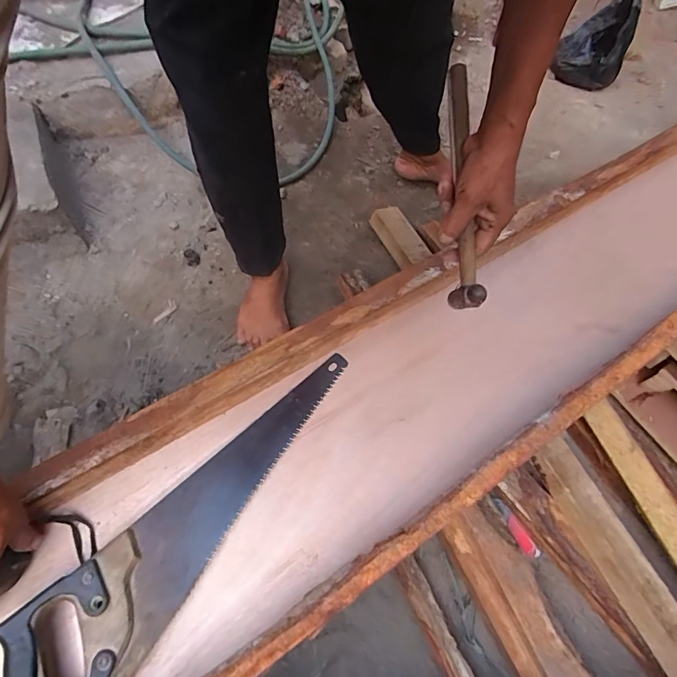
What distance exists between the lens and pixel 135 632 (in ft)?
1.494

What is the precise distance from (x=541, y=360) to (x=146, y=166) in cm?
94.9

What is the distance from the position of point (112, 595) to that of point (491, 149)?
0.618 m

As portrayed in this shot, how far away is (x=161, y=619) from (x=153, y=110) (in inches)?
40.66

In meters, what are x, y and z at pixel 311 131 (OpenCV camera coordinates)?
(-0.071, -0.541, 1.130)

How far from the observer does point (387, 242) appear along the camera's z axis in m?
0.940

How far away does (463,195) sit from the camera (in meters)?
0.478

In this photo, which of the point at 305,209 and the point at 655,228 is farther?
the point at 305,209

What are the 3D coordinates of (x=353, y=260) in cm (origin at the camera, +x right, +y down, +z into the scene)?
(3.4, -17.6, 97.6)

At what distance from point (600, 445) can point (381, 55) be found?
988 mm

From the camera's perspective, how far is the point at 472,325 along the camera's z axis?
69.8 centimetres

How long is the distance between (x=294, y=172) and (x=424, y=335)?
57.2 centimetres

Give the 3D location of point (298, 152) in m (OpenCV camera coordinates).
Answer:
(-0.103, -0.474, 1.106)

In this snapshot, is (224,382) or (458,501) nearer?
(458,501)

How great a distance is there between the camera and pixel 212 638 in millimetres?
472

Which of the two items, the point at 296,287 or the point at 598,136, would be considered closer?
the point at 296,287

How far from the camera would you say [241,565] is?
51.1 cm

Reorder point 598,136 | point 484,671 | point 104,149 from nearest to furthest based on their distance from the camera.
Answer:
point 484,671, point 104,149, point 598,136

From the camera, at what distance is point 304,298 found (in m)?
0.884

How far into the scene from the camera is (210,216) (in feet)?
3.182

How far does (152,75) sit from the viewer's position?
96.3cm

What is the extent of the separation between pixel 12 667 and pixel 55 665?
0.139 ft

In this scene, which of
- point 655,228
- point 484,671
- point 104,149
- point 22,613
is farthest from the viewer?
point 104,149
